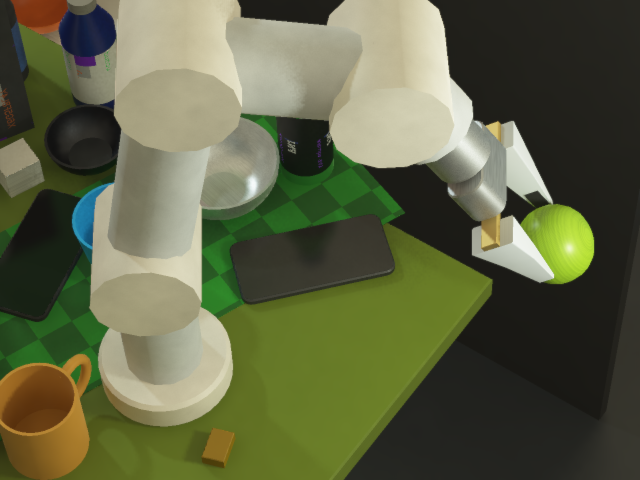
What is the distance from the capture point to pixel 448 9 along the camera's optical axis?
210.3cm

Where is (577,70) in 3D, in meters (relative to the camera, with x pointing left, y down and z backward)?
(-0.289, -0.190, -2.037)

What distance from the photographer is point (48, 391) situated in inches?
67.77

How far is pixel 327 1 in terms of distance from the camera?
7.341 ft

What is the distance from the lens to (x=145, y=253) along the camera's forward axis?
1.555 metres

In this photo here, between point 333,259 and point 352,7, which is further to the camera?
point 333,259

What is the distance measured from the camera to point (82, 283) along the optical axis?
184.0cm

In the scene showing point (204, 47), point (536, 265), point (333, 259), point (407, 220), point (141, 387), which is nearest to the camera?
point (204, 47)

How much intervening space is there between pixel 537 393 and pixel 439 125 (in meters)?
1.200

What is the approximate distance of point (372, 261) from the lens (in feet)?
6.018

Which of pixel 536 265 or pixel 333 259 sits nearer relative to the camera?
pixel 536 265

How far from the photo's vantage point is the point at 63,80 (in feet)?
6.585

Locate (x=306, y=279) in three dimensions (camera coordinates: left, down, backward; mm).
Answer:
(14, 40, -1824)

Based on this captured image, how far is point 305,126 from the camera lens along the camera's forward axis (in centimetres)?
183.0

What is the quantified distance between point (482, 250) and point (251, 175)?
1.435ft

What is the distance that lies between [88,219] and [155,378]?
0.195 m

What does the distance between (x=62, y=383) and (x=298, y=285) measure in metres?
0.265

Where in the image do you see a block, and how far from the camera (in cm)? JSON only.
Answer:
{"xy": [218, 448], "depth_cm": 170.5}
